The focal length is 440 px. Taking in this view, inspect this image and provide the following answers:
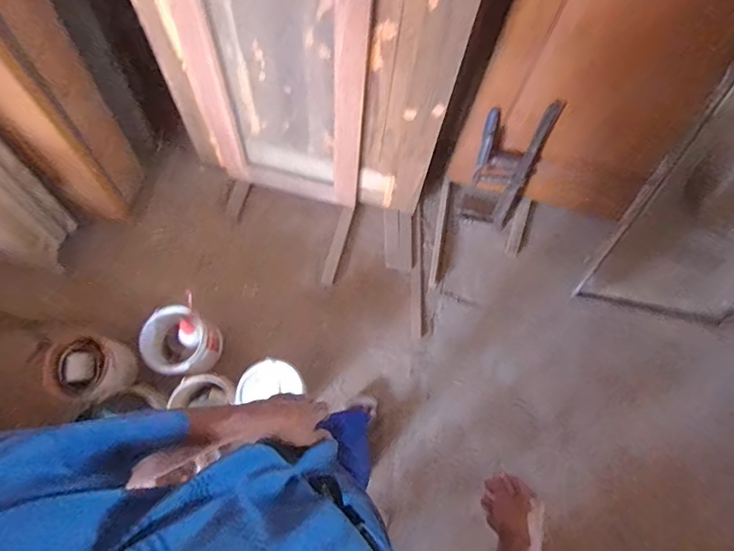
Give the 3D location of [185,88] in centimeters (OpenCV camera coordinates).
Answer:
(-52.3, -53.8, 127.5)

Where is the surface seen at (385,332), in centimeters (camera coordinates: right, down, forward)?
(5.9, 18.7, 144.8)

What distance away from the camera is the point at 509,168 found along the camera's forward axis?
1.418 m

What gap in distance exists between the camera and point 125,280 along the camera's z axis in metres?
1.489

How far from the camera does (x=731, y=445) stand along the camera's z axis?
141.9cm

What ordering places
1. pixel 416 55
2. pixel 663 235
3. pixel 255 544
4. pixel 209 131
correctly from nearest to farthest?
1. pixel 255 544
2. pixel 416 55
3. pixel 663 235
4. pixel 209 131

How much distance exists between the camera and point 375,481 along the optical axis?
4.192 ft

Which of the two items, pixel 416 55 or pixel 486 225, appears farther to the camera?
pixel 486 225

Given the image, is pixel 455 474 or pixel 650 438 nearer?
pixel 455 474

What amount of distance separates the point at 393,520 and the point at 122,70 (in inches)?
60.87

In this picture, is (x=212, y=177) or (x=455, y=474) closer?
(x=455, y=474)

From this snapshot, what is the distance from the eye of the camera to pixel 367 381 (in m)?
1.397

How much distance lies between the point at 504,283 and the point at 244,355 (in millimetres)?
906

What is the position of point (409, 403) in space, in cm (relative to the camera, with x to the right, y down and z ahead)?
(13.3, 39.7, 137.2)

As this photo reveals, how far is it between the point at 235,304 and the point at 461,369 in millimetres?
755

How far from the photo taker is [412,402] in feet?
4.504

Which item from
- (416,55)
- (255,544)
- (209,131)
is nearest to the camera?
(255,544)

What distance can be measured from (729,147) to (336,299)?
1102 millimetres

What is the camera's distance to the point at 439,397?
4.505 feet

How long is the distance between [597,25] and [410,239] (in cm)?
77.8

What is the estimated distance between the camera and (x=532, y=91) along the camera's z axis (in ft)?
4.124

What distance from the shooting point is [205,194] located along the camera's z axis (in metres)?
1.538

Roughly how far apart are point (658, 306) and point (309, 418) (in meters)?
1.305
